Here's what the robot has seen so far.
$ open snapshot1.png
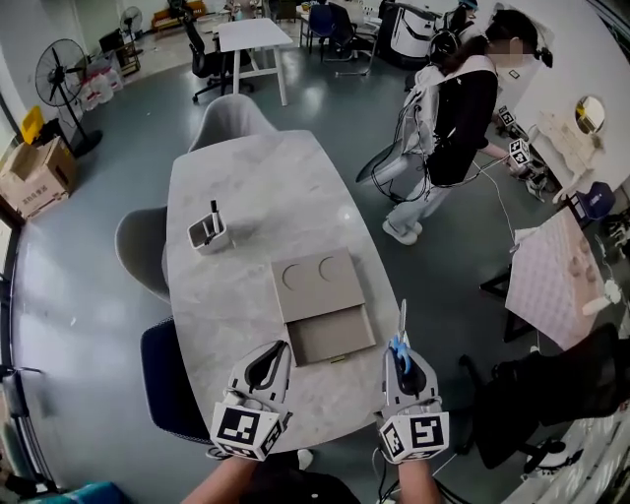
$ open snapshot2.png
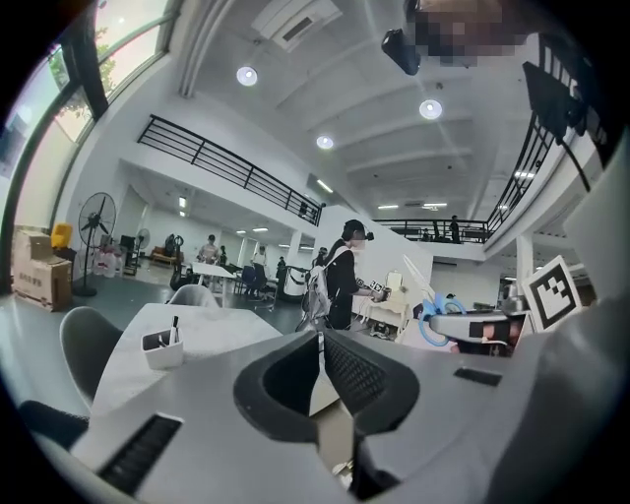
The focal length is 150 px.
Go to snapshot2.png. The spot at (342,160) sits 560 cm from the camera.
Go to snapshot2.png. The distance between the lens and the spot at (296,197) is 491 cm.
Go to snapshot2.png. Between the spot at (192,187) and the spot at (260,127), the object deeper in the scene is the spot at (260,127).
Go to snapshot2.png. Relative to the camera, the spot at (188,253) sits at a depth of 592 cm.
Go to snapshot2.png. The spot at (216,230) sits 673 cm from the camera.
